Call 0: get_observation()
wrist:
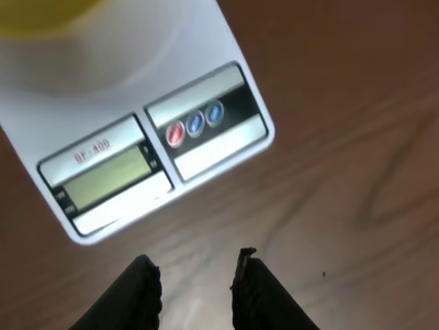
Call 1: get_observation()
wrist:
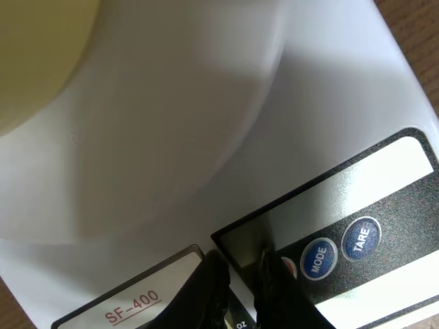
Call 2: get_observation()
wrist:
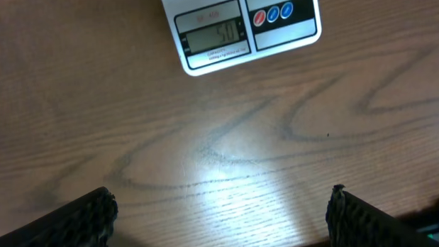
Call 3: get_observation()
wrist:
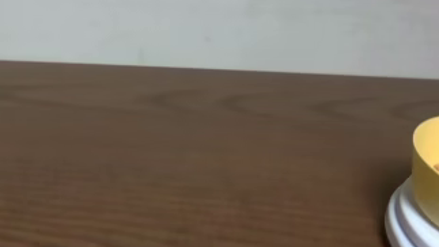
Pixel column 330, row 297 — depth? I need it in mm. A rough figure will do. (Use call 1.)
93 millimetres.
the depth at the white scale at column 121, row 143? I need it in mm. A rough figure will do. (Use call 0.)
218 millimetres.
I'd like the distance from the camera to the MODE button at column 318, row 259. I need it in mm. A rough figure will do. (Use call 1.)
90 millimetres.
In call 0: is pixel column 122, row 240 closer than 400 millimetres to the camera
Yes.
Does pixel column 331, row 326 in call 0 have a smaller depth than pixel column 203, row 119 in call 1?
No.
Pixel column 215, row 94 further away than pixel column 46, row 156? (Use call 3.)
Yes.
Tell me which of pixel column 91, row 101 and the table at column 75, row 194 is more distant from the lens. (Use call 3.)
Pixel column 91, row 101.
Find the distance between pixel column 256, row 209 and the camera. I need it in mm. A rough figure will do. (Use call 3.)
372 millimetres.
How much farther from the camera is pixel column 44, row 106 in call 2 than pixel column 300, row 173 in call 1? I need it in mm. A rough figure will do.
176 millimetres.
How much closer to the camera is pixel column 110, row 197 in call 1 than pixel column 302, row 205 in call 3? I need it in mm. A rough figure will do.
301 millimetres.
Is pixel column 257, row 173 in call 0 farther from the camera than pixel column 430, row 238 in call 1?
Yes.
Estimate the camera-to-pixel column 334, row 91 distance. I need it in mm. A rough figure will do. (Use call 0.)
268 millimetres.
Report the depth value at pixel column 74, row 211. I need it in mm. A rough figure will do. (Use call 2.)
75 millimetres.
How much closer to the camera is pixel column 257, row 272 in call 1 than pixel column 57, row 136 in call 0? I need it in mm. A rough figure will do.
112 millimetres.
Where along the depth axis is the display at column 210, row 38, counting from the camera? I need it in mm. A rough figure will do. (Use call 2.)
235 millimetres.
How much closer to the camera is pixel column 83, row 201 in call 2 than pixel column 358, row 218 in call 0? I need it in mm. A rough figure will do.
199 millimetres.
